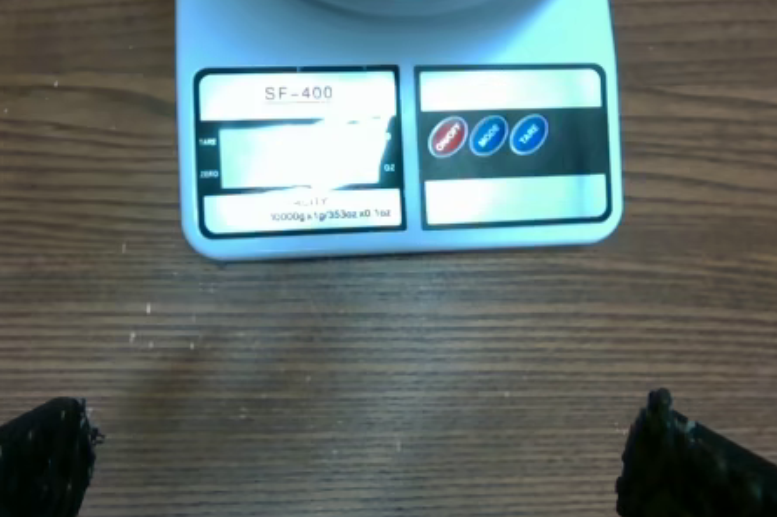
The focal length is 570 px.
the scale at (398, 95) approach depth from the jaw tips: 12.3 cm
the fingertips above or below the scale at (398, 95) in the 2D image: below
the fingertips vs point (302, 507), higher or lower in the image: higher
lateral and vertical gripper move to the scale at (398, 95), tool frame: right by 1.1 cm, then up by 3.0 cm
